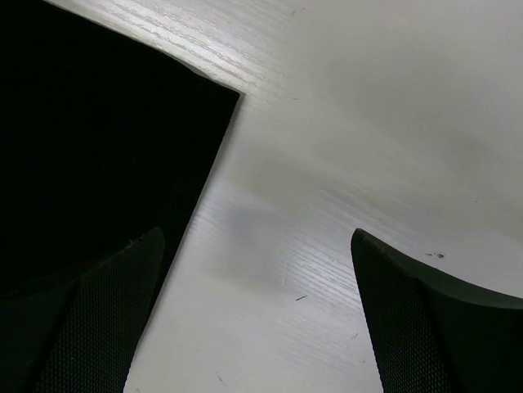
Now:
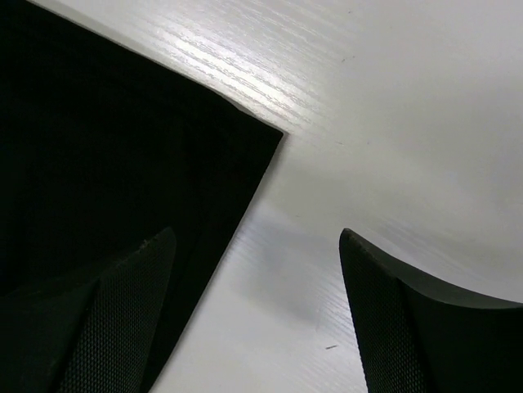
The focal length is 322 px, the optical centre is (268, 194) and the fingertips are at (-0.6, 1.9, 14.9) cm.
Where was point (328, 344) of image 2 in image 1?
[298, 295]
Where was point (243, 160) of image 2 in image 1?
[200, 123]
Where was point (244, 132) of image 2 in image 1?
[198, 94]
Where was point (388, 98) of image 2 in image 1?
[339, 51]
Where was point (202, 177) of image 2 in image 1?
[158, 144]
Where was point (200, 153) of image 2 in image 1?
[154, 120]
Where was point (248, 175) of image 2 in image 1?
[207, 139]
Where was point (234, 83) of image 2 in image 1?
[183, 41]
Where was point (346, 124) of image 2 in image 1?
[301, 79]
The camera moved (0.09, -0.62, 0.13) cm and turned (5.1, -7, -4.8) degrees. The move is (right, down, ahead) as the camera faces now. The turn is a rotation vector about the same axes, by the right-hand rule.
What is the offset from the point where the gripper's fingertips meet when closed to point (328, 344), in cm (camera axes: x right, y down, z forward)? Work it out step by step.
Match in image 1: (298, 295)
Lens distortion: small, but the point shifts too little to triangulate reliably
Depth ≈ 19.9 cm
Right of the camera = (x − centre x) × depth ÷ focal length = (328 − 268) × 19.9 ÷ 322 = 3.7 cm
Down from the camera = (y − centre y) × depth ÷ focal length = (344 − 194) × 19.9 ÷ 322 = 9.3 cm
Offset = (right, down, depth) − fingertips = (3.7, 9.3, 19.9) − (-0.6, 1.9, 14.9) = (4.3, 7.4, 5.0) cm
Between the fingers? no
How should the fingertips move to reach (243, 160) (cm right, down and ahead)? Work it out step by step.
Match in image 1: (200, 123)
Lens distortion: small
With the camera's turn undone = (200, 123) rotated by (-5.1, 7, 4.8) degrees = (246, 150)
Disparity in y = 150 − 160 = -10 px
Pixels from centre = 150 − 194 = -44 px
Depth = (focal length × move down − pixels from centre × move ahead) ÷ disparity = (322 × (-0.62) − (-44) × 0.13) ÷ (-10) = (-199.64 − (-5.72)) ÷ (-10) = -193.92 ÷ (-10) = 19.4 cm
Right of the camera = (x − centre x) × depth ÷ focal length = (243 − 268) × 19.4 ÷ 322 = -1.5 cm
Down from the camera = (y − centre y) × depth ÷ focal length = (160 − 194) × 19.4 ÷ 322 = -2.0 cm
Offset = (right, down, depth) − fingertips = (-1.5, -2.0, 19.4) − (-0.6, 1.9, 14.9) = (-0.9, -3.9, 4.5) cm
Between the fingers? no
